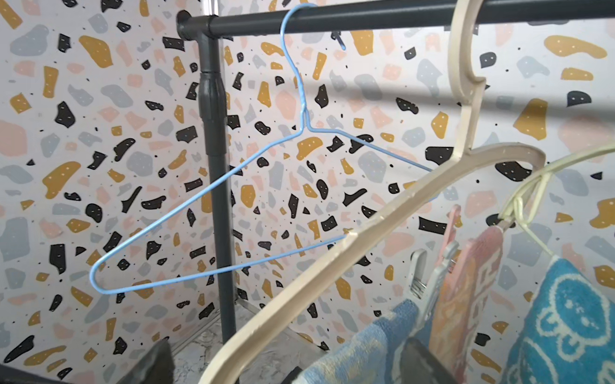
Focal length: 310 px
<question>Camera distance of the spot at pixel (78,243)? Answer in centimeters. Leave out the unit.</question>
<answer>60.4</answer>
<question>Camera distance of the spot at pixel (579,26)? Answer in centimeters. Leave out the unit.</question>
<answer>42.0</answer>
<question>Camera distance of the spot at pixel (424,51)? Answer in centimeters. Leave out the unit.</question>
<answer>52.1</answer>
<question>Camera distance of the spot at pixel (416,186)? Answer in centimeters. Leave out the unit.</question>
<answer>20.9</answer>
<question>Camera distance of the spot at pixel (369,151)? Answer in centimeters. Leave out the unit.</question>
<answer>61.8</answer>
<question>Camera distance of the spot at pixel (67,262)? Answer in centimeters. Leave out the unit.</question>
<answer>59.5</answer>
